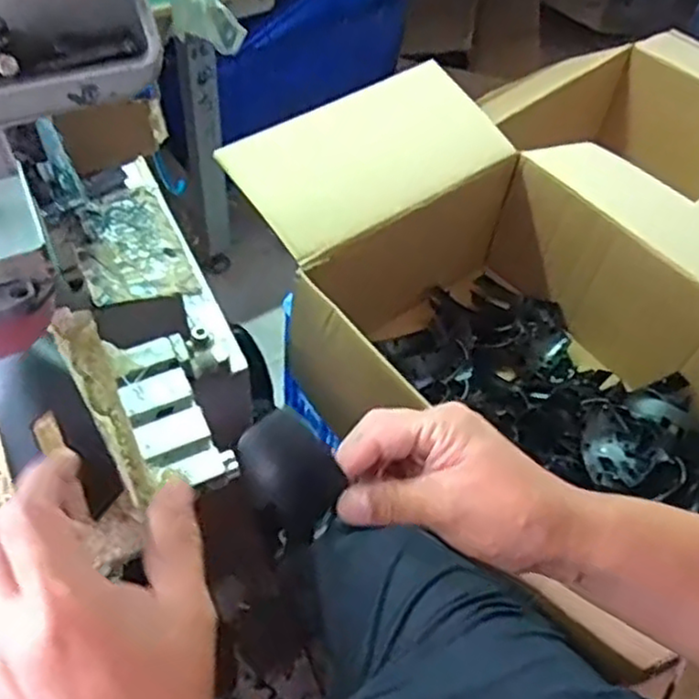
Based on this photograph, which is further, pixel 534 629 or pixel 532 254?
pixel 532 254

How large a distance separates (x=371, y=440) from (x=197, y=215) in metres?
1.190

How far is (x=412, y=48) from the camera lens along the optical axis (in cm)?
183.3

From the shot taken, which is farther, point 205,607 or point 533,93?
point 533,93

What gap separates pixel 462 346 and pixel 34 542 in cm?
69.6

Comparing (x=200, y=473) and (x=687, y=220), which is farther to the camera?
(x=687, y=220)

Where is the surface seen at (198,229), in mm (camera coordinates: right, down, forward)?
(-323, -256, 1499)

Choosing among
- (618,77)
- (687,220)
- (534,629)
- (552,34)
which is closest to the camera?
(534,629)

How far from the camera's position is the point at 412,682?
21.64 inches

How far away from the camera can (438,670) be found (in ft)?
1.831

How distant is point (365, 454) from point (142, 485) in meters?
0.141

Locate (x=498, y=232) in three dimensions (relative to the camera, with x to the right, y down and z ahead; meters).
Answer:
(0.205, -0.161, 0.970)

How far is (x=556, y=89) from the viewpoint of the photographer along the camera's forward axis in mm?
1613

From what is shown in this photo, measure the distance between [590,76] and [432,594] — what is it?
135.5 centimetres

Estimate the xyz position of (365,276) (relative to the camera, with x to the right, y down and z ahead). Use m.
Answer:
(0.024, -0.110, 1.066)

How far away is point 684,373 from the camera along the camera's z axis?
85.3 centimetres

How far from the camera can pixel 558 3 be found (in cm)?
209.0

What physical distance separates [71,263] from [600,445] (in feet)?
2.004

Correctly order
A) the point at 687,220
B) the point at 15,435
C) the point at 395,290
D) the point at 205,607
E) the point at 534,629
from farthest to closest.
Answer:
the point at 395,290, the point at 687,220, the point at 534,629, the point at 15,435, the point at 205,607

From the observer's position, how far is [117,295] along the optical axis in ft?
1.693

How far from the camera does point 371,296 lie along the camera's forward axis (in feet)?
3.519

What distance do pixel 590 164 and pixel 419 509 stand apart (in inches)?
28.13

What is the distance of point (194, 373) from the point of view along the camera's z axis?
522 mm
